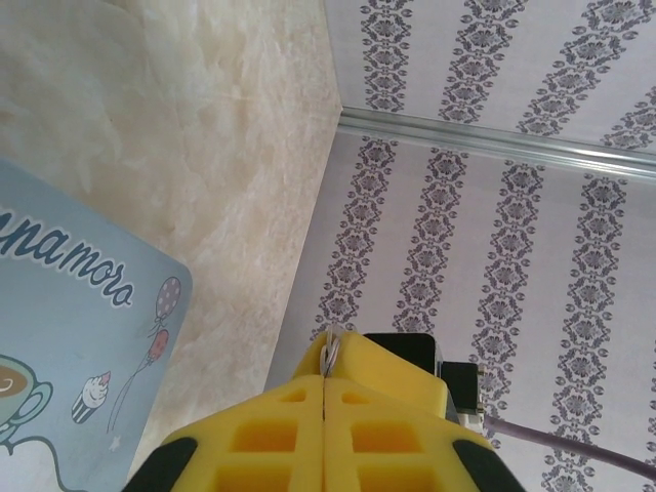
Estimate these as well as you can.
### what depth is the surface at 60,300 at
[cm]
about 10.7 cm

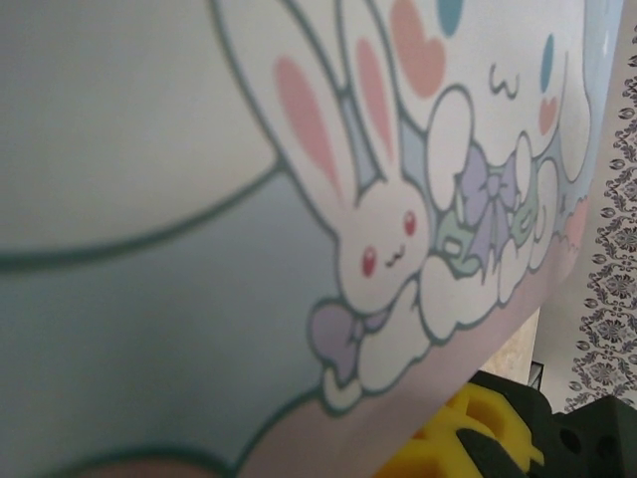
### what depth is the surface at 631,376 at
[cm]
about 48.7 cm

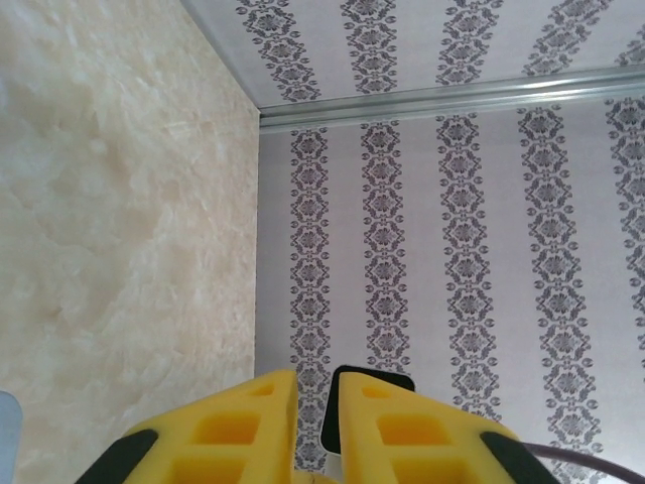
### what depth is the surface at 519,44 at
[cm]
about 57.9 cm

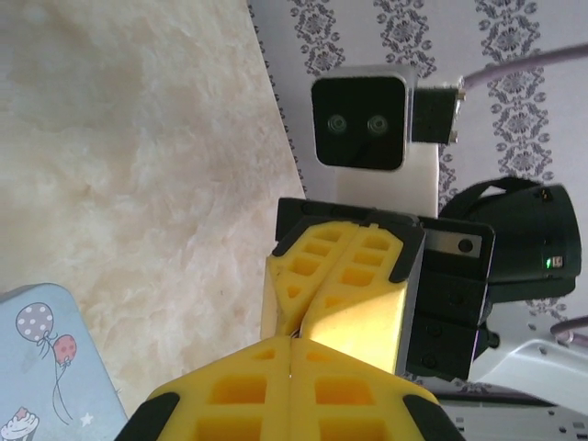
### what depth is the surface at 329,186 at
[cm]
about 69.4 cm

